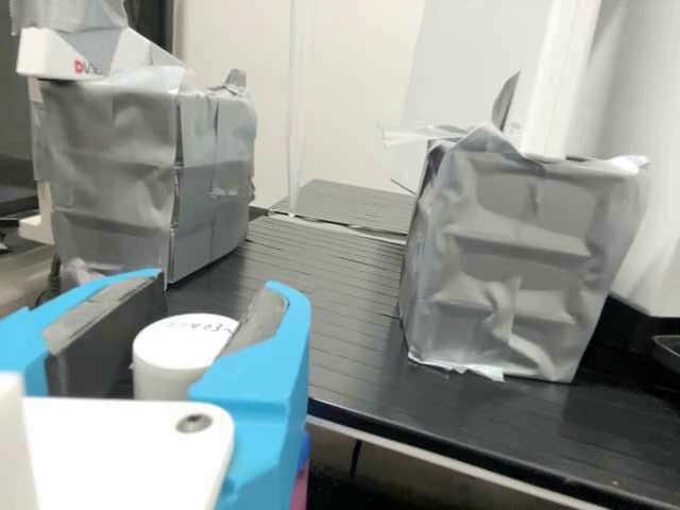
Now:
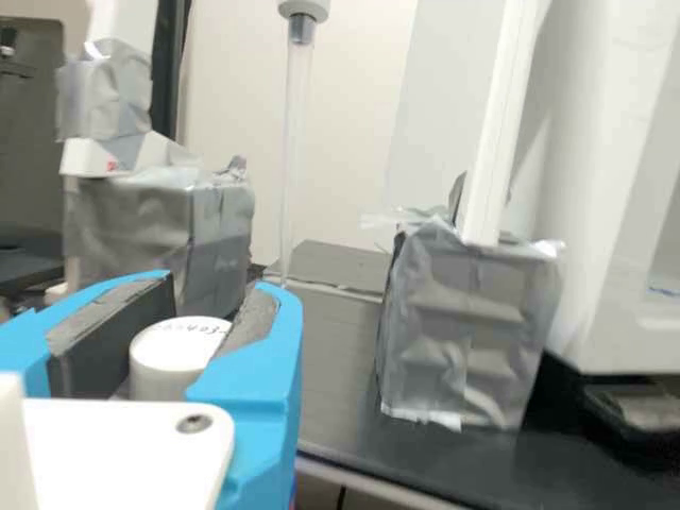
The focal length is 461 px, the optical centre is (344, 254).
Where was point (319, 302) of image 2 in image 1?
[330, 241]
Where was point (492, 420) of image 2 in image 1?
[541, 371]
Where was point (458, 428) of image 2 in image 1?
[500, 378]
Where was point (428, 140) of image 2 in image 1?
[461, 49]
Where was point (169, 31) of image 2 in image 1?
out of view
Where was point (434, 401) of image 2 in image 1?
[470, 350]
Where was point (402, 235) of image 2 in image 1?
[438, 151]
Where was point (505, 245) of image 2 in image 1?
[572, 162]
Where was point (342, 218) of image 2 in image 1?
[353, 158]
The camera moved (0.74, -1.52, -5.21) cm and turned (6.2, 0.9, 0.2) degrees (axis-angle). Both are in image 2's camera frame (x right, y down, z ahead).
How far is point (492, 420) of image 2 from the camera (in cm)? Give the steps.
Same point in image 1: (541, 371)
Lens distortion: small
Without the rotation = (541, 371) rotated by (-6.2, -0.9, -0.2) degrees = (540, 424)
Shift in x = 540 − 492 = 48 px
Pixels from centre = 540 − 344 = 196 px
Depth = (focal length × move right − pixels from centre × move ahead) / shift = (461 × 0.74 − 196 × (-5.21)) / 48 = (341.14 − (-1021.16)) / 48 = 1362.3 / 48 = 28.4 cm
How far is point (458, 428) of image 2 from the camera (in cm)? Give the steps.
Same point in image 1: (500, 378)
Lens distortion: small
Without the rotation = (500, 378) rotated by (-6.2, -0.9, -0.2) degrees = (498, 432)
Shift in x = 498 − 458 = 40 px
Pixels from centre = 498 − 344 = 154 px
Depth = (focal length × move right − pixels from centre × move ahead) / shift = (461 × 0.74 − 154 × (-5.21)) / 40 = (341.14 − (-802.34)) / 40 = 1143.48 / 40 = 28.6 cm
